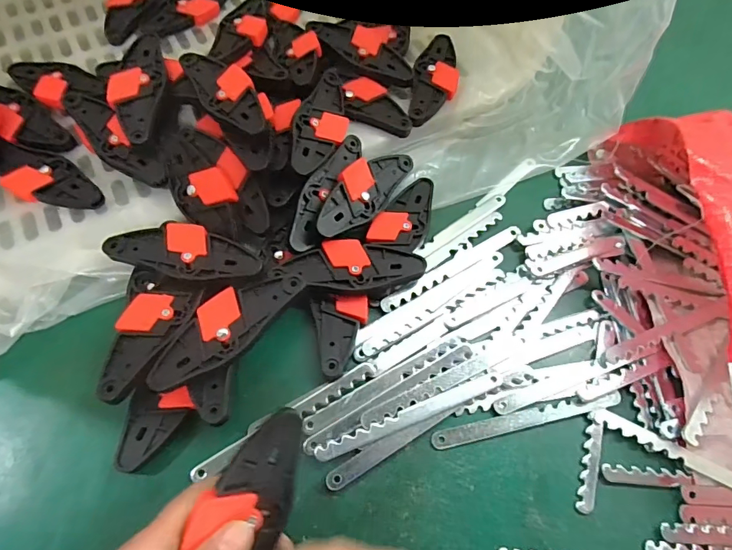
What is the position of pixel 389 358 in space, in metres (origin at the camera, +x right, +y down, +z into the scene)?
(0.019, 0.066, 0.359)

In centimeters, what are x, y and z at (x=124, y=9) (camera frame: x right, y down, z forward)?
(-26.0, -28.6, 48.8)

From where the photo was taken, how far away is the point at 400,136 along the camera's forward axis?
44.0 centimetres

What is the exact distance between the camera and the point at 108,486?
1.017 feet

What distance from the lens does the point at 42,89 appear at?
1.392 feet

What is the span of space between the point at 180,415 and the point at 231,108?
0.248m

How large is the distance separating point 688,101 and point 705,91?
0.030m

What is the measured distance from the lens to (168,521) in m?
0.230

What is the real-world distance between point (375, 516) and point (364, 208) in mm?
240

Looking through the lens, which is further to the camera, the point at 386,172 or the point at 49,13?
the point at 49,13

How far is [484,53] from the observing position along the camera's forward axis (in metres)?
0.480

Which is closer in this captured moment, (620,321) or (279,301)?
(279,301)

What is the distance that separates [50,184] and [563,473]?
47.7 cm

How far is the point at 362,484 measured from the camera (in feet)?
1.060

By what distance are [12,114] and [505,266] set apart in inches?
18.29

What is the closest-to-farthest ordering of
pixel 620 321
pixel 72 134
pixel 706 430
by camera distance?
pixel 706 430
pixel 620 321
pixel 72 134

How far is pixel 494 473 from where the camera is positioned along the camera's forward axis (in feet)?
1.093

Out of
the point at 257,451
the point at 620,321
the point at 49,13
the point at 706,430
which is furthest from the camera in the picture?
the point at 49,13

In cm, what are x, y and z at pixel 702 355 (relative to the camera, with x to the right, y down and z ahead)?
(26.9, 6.4, 36.1)

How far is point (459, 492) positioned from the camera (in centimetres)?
32.5

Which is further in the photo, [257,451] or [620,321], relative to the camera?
[620,321]

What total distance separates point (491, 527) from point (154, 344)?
10.73 inches

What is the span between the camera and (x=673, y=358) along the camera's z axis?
0.358m
